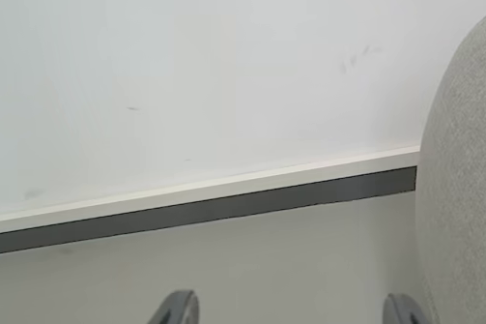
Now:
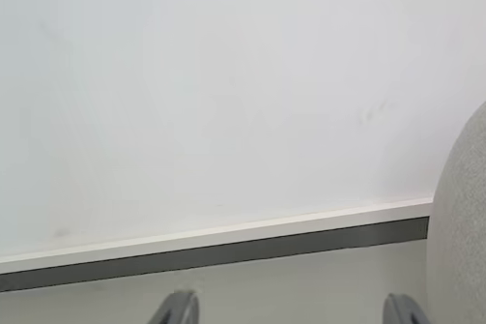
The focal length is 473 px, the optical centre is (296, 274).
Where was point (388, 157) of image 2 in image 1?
[375, 101]
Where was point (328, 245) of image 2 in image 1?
[314, 199]
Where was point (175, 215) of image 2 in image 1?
[150, 170]
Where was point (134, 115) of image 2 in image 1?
[99, 59]
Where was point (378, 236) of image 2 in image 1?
[366, 189]
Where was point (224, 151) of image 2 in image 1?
[198, 97]
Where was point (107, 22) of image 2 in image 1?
out of view
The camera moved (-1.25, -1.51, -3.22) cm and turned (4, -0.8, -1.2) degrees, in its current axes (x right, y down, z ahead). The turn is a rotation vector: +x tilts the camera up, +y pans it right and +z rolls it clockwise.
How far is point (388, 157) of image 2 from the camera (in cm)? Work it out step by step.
Same point in image 1: (375, 101)
Lens distortion: small
Corrected for the turn = (375, 101) rotated by (-4, 0.8, 1.2) degrees = (383, 139)
Shift in y = 139 - 157 = -18 px
Pixels from centre = 139 - 274 = -135 px
Depth = (focal length × move down - pixels from centre × move ahead) / shift = (473 × (-1.51) - (-135) × (-3.22)) / (-18) = (-714.23 - 434.7) / (-18) = -1148.93 / (-18) = 63.8 cm
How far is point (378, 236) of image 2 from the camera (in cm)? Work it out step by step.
Same point in image 1: (366, 189)
Lens distortion: small
Corrected for the turn = (366, 189) rotated by (-4, 0.8, 1.2) degrees = (373, 224)
Shift in y = 224 - 236 = -12 px
Pixels from centre = 224 - 274 = -50 px
Depth = (focal length × move down - pixels from centre × move ahead) / shift = (473 × (-1.51) - (-50) × (-3.22)) / (-12) = (-714.23 - 161) / (-12) = -875.23 / (-12) = 72.9 cm
